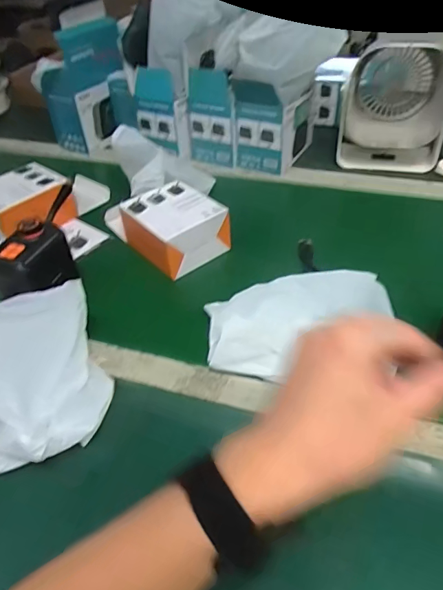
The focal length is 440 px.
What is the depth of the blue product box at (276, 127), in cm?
72.0
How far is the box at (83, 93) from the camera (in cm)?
79.6
